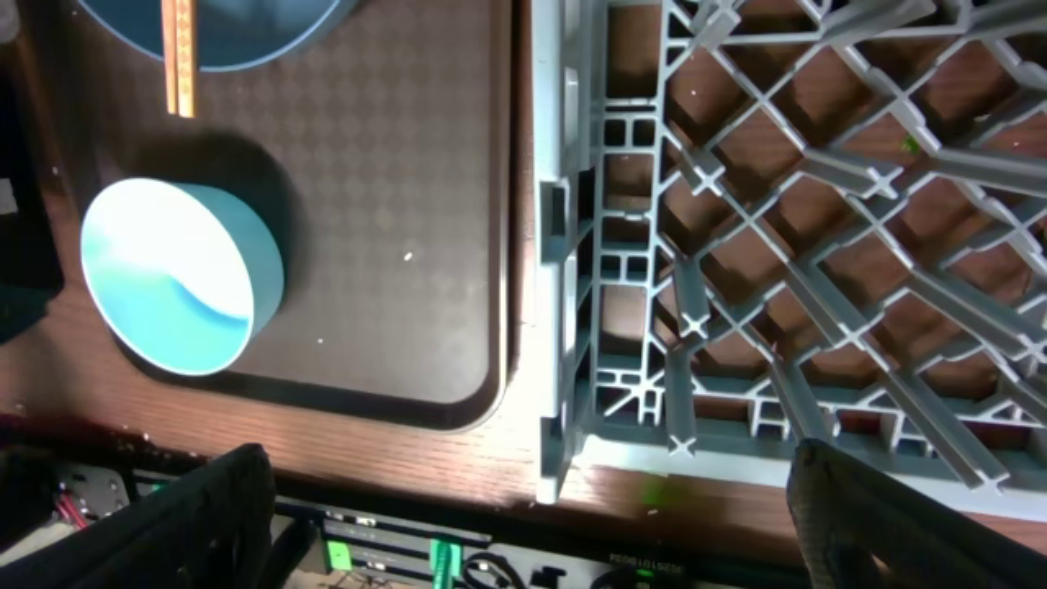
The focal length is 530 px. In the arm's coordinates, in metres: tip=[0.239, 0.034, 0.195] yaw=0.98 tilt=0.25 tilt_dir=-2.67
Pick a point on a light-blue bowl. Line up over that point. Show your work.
Light-blue bowl: at (249, 30)
Spot straight below the gripper: (602, 251)
Offset right in the picture ≈ -0.196 m
Offset up in the picture ≈ 0.112 m
Picture right, in the arm's axes = (cos(yaw), sin(yaw)) = (cos(0.98), sin(0.98)) = (0.557, 0.830)
Picture up, in the arm's axes = (-sin(yaw), cos(yaw)) = (-0.830, 0.557)
Move = offset right × picture right + offset up × picture up = -0.196 × (0.557, 0.830) + 0.112 × (-0.830, 0.557) = (-0.202, -0.100) m
New position = tip + move = (0.239, 0.034) + (-0.202, -0.100) = (0.037, -0.066) m
Length of the move = √((-0.202)² + (-0.100)²) = 0.225 m
Lined up already (within 0.02 m)? 0.225 ≥ 0.02, so no
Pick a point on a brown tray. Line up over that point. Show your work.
Brown tray: at (350, 136)
Spot straight below the gripper: (602, 251)
Offset right in the picture ≈ -0.145 m
Offset up in the picture ≈ 0.055 m
Picture right, in the arm's axes = (cos(yaw), sin(yaw)) = (cos(0.98), sin(0.98)) = (0.557, 0.830)
Picture up, in the arm's axes = (-sin(yaw), cos(yaw)) = (-0.830, 0.557)
Move = offset right × picture right + offset up × picture up = -0.145 × (0.557, 0.830) + 0.055 × (-0.830, 0.557) = (-0.126, -0.090) m
New position = tip + move = (0.239, 0.034) + (-0.126, -0.090) = (0.113, -0.056) m
Length of the move = √((-0.126)² + (-0.090)²) = 0.155 m
Lined up already (within 0.02 m)? 0.155 ≥ 0.02, so no
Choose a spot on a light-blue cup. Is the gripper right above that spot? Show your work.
Light-blue cup: at (180, 254)
Spot straight below the gripper: (602, 251)
Offset right in the picture ≈ -0.278 m
Offset up in the picture ≈ -0.020 m
Picture right, in the arm's axes = (cos(yaw), sin(yaw)) = (cos(0.98), sin(0.98)) = (0.557, 0.830)
Picture up, in the arm's axes = (-sin(yaw), cos(yaw)) = (-0.830, 0.557)
Move = offset right × picture right + offset up × picture up = -0.278 × (0.557, 0.830) + (-0.020) × (-0.830, 0.557) = (-0.138, -0.242) m
New position = tip + move = (0.239, 0.034) + (-0.138, -0.242) = (0.101, -0.208) m
Length of the move = √((-0.138)² + (-0.242)²) = 0.279 m
Lined up (within 0.02 m)? 0.279 ≥ 0.02, so no
